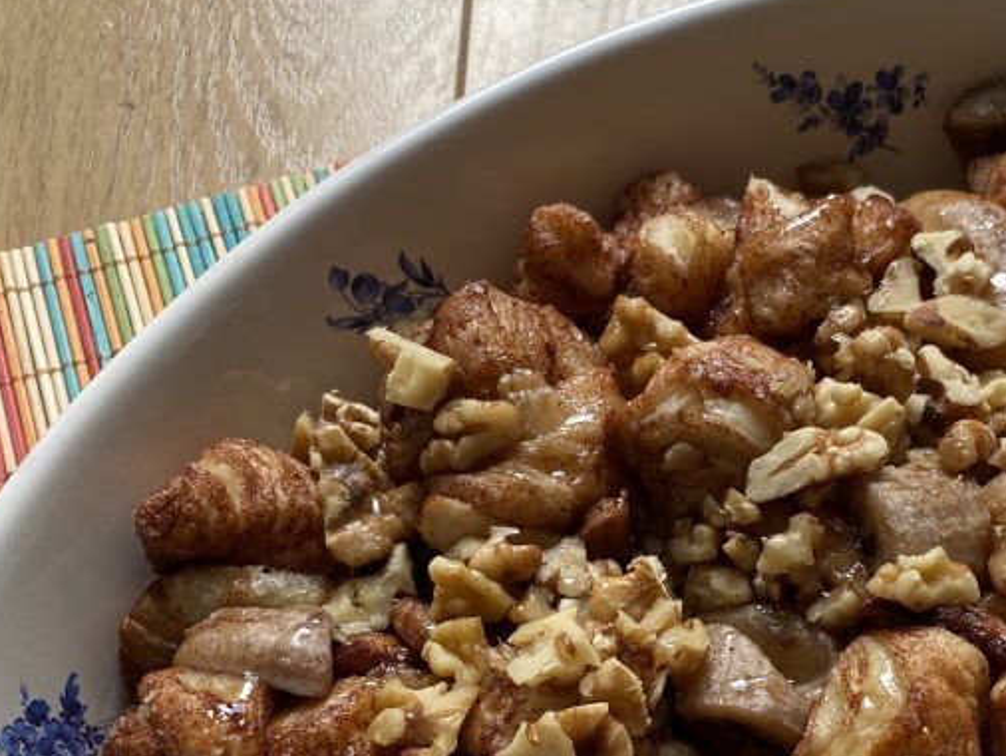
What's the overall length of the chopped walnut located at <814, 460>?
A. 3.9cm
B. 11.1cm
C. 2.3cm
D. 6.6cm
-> C
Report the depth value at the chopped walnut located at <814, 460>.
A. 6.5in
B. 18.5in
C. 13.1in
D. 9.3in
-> C
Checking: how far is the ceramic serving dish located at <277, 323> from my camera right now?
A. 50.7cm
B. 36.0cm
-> B
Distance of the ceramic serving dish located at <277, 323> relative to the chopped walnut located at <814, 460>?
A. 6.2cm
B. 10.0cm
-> B
